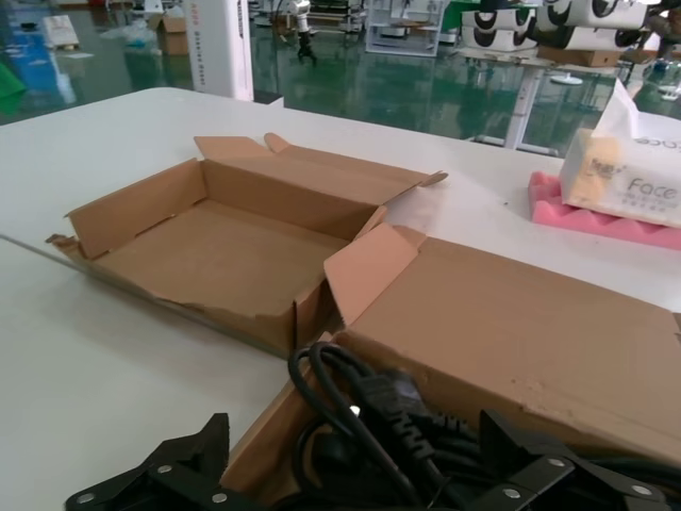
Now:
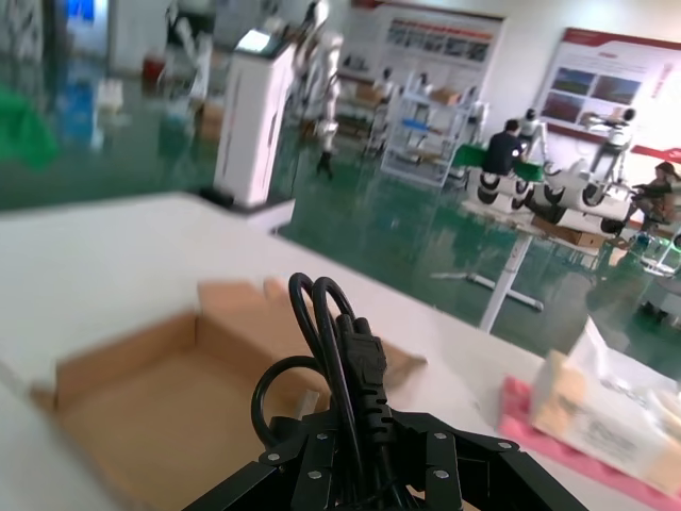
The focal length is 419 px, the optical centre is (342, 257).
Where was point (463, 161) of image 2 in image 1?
[453, 22]
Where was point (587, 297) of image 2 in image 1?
hidden
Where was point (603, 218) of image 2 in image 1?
[617, 30]
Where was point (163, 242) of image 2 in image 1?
[152, 126]
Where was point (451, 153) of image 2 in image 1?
[439, 16]
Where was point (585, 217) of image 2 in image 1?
[597, 33]
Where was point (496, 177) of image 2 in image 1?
[492, 13]
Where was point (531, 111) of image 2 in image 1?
out of view
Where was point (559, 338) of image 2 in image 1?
hidden
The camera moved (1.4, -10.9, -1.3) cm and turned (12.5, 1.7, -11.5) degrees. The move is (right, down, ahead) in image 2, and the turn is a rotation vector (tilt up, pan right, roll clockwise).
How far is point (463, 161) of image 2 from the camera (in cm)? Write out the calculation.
In image 1: (453, 22)
Lens distortion: small
With the camera's turn undone = (453, 22) rotated by (-12.5, -1.7, 11.5) degrees = (463, 154)
Shift in y = 154 − 161 = -7 px, too small to triangulate
Estimated depth ≈ 525.9 cm
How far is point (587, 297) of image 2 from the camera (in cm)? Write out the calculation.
In image 1: hidden, so can't triangulate
Estimated depth ≈ 315.4 cm
